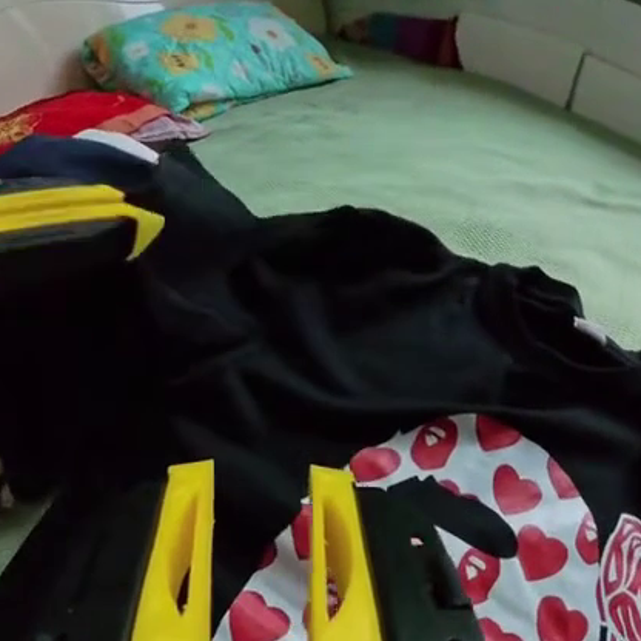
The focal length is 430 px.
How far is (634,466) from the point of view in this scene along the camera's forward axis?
296 mm

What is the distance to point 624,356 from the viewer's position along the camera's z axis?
1.138ft

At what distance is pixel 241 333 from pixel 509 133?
844 mm

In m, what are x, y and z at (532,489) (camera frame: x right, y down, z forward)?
(0.163, 0.113, 0.284)

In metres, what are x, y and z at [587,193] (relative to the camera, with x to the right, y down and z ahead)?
(0.475, -0.264, 0.715)

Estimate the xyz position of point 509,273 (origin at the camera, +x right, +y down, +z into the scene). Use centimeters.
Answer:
(18.7, -5.6, 42.2)

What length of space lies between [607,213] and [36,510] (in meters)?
0.895

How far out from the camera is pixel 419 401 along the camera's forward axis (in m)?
0.334

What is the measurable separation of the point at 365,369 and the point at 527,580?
20.4 cm

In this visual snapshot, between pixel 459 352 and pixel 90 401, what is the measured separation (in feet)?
1.033

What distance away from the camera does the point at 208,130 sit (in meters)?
0.839

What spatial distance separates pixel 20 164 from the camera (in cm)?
38.7

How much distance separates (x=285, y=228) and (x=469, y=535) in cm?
31.0

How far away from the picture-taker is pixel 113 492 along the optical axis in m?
0.275

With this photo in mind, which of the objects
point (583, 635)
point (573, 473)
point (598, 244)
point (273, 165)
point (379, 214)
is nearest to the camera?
point (583, 635)

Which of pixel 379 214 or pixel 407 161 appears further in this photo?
pixel 407 161

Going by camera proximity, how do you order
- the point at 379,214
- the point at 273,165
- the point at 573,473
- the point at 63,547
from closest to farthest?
the point at 63,547, the point at 573,473, the point at 379,214, the point at 273,165

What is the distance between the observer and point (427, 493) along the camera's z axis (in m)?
0.282

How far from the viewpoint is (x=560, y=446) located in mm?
308

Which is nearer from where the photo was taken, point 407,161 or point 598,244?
point 598,244

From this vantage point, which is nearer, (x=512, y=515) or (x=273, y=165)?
(x=512, y=515)

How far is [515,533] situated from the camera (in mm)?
256

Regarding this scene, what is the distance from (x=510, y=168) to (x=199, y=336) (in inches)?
25.38
